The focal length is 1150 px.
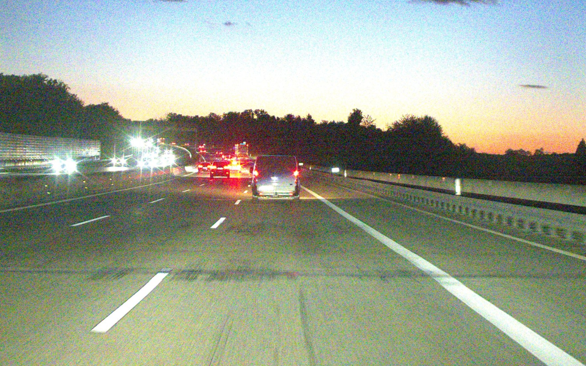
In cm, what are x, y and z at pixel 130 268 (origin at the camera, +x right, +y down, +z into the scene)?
(-242, 127, 1711)

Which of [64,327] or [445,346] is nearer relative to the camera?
[445,346]

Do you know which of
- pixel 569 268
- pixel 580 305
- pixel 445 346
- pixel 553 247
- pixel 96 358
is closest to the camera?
pixel 96 358

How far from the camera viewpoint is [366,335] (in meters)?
10.7

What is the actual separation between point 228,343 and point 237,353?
0.43 metres

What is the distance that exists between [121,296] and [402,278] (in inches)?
173

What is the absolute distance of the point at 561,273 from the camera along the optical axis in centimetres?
1741

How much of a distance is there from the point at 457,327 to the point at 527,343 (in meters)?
1.08

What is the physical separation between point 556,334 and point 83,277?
703 cm

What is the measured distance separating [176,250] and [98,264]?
3065 millimetres

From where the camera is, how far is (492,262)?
62.4 feet

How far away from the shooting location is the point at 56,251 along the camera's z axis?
19919 millimetres

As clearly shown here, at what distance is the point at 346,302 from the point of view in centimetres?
1320

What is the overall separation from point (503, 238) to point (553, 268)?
25.9 ft

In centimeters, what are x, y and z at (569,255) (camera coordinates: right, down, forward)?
(500, 131, 2074)

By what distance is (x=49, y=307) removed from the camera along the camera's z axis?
1239 centimetres

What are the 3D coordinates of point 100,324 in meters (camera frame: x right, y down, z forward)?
(-1.87, 1.37, 11.13)

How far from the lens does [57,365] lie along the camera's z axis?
8876 mm

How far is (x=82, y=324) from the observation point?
11149 millimetres

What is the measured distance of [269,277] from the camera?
1591 cm

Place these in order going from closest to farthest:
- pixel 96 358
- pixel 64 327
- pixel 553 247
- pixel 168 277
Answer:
1. pixel 96 358
2. pixel 64 327
3. pixel 168 277
4. pixel 553 247

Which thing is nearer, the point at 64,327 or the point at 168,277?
the point at 64,327

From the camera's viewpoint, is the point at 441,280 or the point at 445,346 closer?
the point at 445,346
